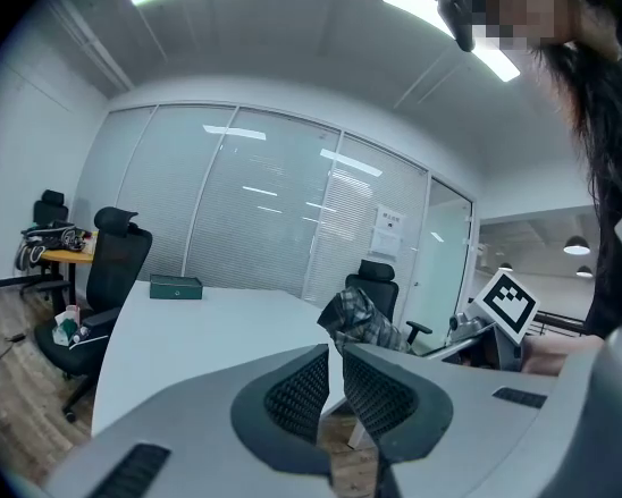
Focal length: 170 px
(1) Which of the point at 429,133 or the umbrella @ 360,318 is the shorter distance from the camera?
Solution: the umbrella @ 360,318
(2) How far apart, point to point, are the umbrella @ 360,318 and the point at 389,170?
Solution: 1.85 m
(3) How far is the point at 478,218 from where the picture was taken?
Solution: 1.74 m
(4) What depth would a depth sensor at the camera report for the point at 442,249?
Solution: 1.69 m
(5) Distance, the point at 431,222 to the point at 266,177?
Solution: 1.80 m
(6) How far into the scene is the point at 389,170, counting from the camera?
Solution: 1.59 m
(7) Tell me the distance from the viewpoint to the point at 266,177.
Solution: 1.45 m
(8) The point at 431,222 — depth?
Solution: 1.67 m
